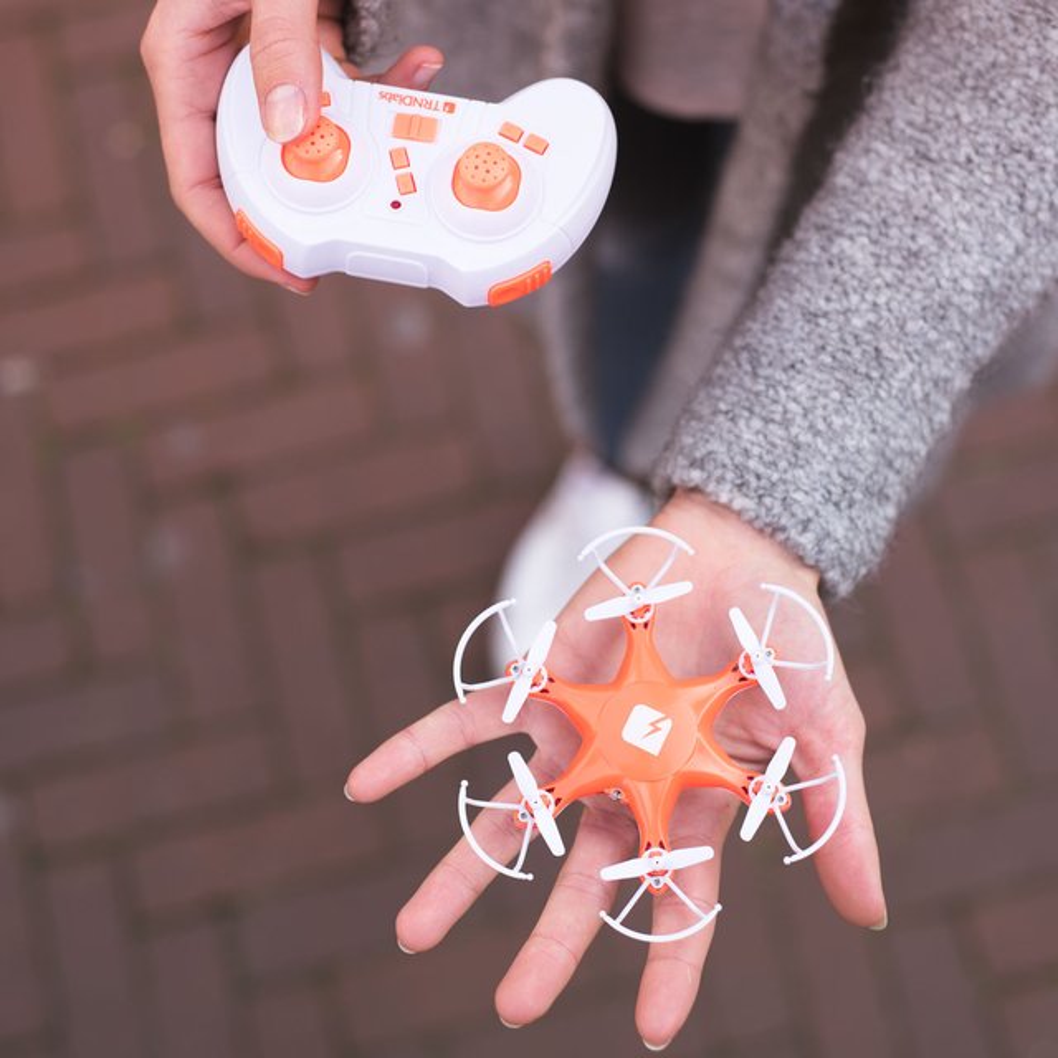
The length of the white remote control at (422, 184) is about 14.2 cm.
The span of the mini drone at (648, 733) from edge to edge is 13.7 cm.
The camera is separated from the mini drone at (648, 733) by 68.8 cm.
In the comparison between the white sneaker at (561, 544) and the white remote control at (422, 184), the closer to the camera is the white remote control.
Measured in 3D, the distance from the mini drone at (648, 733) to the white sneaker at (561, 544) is 49.6 cm.
